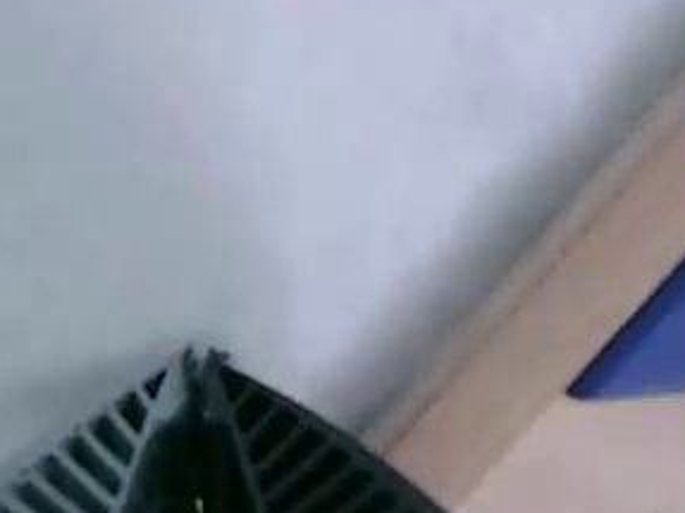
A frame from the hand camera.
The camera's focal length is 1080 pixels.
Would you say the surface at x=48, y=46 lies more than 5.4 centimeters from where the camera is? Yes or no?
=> Yes
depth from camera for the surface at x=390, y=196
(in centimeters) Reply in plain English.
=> I'd say 12.5 centimeters.
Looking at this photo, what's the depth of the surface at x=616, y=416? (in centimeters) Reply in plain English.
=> 12.9 centimeters from the camera.
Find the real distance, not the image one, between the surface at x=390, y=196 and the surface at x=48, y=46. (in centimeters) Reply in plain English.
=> Straight line: 4.2 centimeters.
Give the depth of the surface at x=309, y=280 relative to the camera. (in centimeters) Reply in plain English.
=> 12.7 centimeters, roughly.
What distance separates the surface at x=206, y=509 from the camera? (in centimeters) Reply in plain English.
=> 11.8 centimeters.
